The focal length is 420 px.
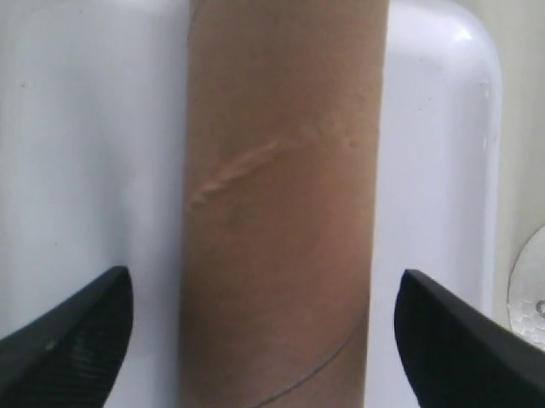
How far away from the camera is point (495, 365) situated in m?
0.074

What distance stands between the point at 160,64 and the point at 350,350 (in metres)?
0.095

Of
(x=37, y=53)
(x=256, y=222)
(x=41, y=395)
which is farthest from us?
(x=37, y=53)

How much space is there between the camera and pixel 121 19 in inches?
4.77

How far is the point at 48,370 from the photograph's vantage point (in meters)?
0.073

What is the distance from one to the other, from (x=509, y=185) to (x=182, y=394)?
16.3 cm

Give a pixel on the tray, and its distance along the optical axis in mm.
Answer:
(86, 127), 119 mm

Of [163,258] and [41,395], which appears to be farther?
[163,258]

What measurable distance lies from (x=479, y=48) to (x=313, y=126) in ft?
0.385

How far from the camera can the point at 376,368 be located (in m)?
0.162

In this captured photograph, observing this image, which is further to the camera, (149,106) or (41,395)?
(149,106)

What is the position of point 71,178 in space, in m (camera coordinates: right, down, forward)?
(-0.056, -0.002, 0.118)

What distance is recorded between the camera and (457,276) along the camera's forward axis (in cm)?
17.5

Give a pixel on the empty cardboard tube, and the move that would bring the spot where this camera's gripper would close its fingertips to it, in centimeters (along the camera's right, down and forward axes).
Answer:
[281, 170], offset (0.3, -3.5, -3.0)

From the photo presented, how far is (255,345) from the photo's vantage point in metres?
0.093

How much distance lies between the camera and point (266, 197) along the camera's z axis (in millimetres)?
91

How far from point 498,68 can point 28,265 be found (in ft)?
0.618

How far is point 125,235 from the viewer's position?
0.406 ft

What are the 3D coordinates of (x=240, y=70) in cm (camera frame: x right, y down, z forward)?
(-0.7, -2.5, 9.2)
